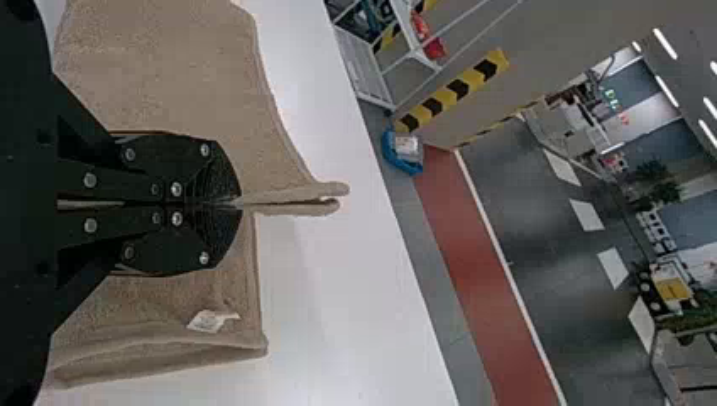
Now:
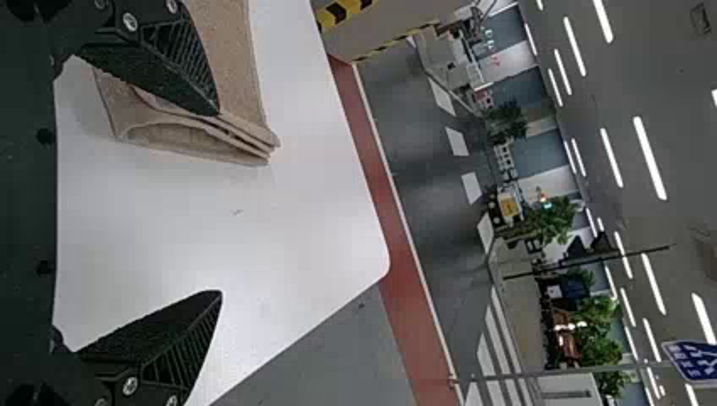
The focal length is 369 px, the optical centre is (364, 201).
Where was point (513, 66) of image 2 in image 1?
[648, 123]
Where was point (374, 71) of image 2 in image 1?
[479, 155]
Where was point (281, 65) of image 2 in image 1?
[315, 227]
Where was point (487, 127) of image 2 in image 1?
[624, 192]
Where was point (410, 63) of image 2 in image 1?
[519, 138]
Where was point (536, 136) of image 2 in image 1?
[696, 198]
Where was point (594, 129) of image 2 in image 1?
out of view
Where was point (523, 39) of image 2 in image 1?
[656, 93]
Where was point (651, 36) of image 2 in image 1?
out of view
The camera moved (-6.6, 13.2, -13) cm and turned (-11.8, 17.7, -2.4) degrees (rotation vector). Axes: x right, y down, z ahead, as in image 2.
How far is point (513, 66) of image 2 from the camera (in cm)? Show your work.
In image 1: (648, 123)
Lens distortion: small
Corrected for the turn = (648, 123) rotated by (11.8, -17.7, 2.4) degrees = (512, 68)
Shift in y = 68 - 66 = 2 px, too small to triangulate
Depth by eye: about 1263.1 cm
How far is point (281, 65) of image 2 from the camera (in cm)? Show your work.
In image 1: (315, 227)
Lens distortion: small
Corrected for the turn = (315, 227) rotated by (11.8, -17.7, 2.4) degrees = (189, 144)
Shift in x = 189 - 281 = -92 px
Pixels from centre = 189 - 364 = -175 px
Depth = (focal length * move right - pixels from centre * move ahead) / shift = (369 * (-6.6) - (-175) * (-13)) / (-92) = (-2435.4 - 2275) / (-92) = -4710.4 / (-92) = 51.2 cm
